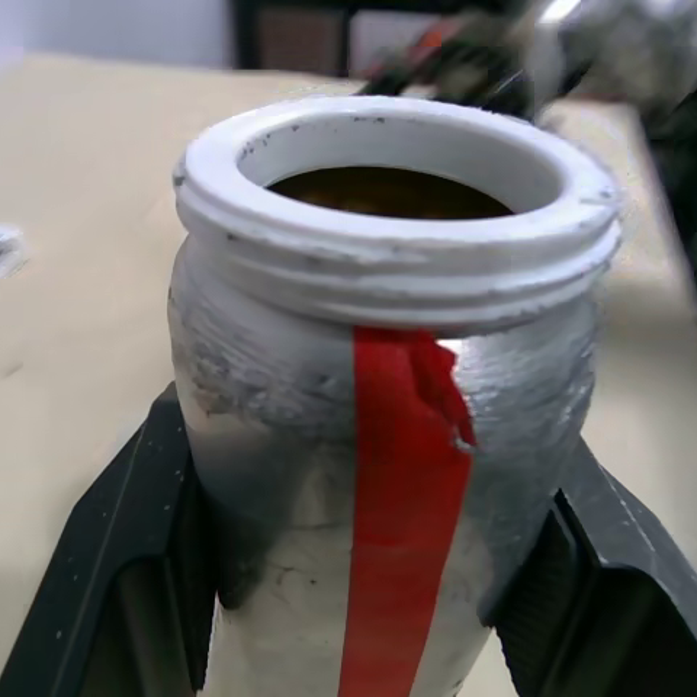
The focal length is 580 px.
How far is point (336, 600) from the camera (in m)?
0.062
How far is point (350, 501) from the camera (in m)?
0.055
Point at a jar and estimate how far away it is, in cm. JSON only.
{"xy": [280, 276], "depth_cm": 5.1}
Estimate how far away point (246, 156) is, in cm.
6.1
